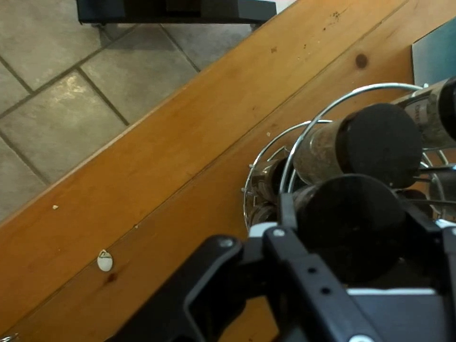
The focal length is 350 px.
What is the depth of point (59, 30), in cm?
113.5
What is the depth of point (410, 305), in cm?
9.2
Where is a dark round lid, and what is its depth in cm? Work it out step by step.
Location: (378, 141)
Edge pixels: (338, 129), (421, 154)
Span in pixels = sqrt((421 - 338)^2 + (154 - 129)^2) = 87 px
Real span: about 4.5 cm
Depth = focal length * real span / span in pixels = 350 * 4.5 / 87 = 18.1 cm
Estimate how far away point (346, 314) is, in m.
0.077
